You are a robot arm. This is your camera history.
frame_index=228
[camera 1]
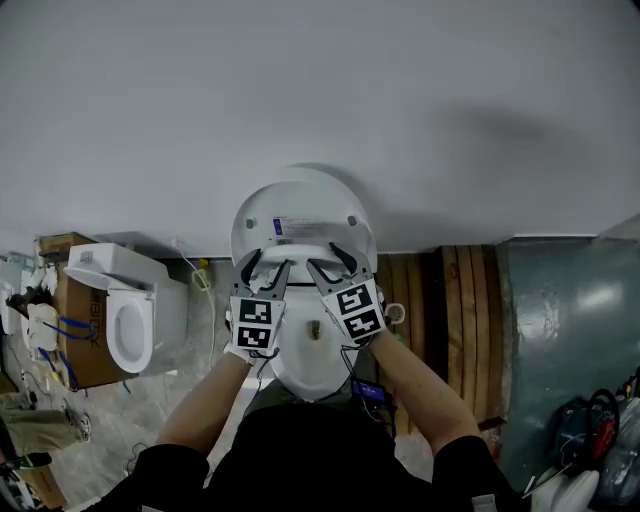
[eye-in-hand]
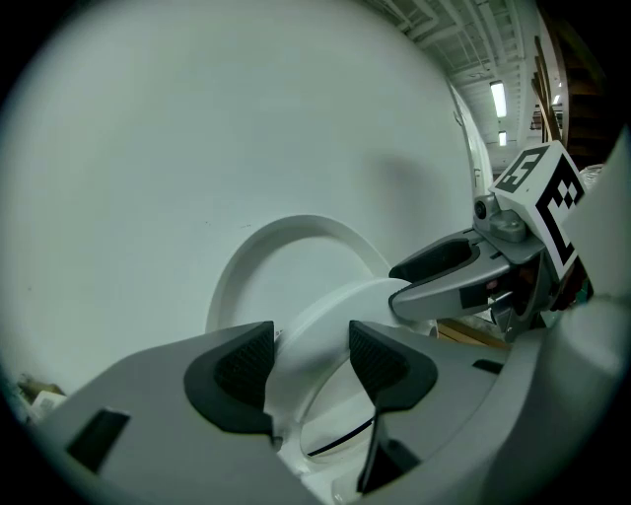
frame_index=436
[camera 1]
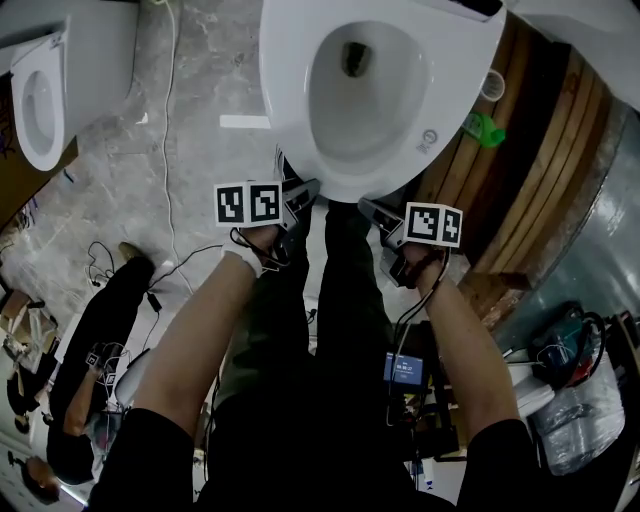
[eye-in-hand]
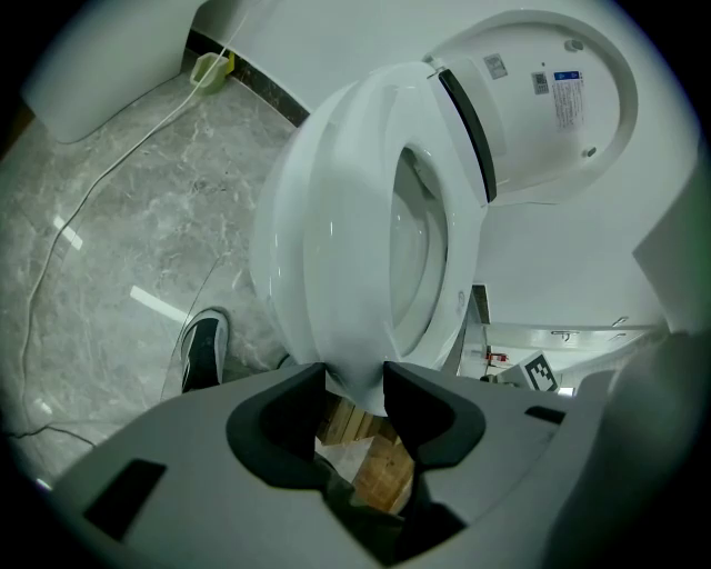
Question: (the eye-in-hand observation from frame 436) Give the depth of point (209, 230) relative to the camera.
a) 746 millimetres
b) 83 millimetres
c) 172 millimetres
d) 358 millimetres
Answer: d) 358 millimetres

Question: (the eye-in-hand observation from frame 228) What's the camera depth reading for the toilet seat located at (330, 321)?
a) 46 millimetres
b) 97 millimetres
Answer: b) 97 millimetres

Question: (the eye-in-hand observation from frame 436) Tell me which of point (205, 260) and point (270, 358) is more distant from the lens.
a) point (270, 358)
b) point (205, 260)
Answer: a) point (270, 358)

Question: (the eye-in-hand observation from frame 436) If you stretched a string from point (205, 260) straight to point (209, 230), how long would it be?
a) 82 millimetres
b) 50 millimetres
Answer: a) 82 millimetres

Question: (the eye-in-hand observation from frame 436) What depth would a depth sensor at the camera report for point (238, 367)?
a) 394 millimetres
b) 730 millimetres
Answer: a) 394 millimetres

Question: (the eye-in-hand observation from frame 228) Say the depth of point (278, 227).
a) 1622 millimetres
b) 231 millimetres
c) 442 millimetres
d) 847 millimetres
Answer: b) 231 millimetres

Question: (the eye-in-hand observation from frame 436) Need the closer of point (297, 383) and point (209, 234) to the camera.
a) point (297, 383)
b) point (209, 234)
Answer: a) point (297, 383)

